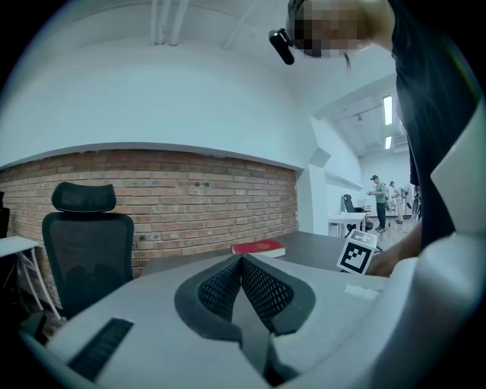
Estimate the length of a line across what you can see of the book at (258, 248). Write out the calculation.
Real size ≈ 29.9 cm
Endpoints: (231, 248), (285, 248)
Size in the image = 285 - 231 = 54 px
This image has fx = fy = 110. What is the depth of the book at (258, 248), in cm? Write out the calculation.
Distance from the camera = focal length · real size / size in the image = 110 · 29.9 / 54 = 60.9 cm
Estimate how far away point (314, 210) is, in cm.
119.7
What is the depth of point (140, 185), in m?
0.62
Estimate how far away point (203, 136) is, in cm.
71.8
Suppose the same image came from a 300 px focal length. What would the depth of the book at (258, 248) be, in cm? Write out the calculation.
Distance from the camera = focal length · real size / size in the image = 300 · 29.9 / 54 = 166.1 cm
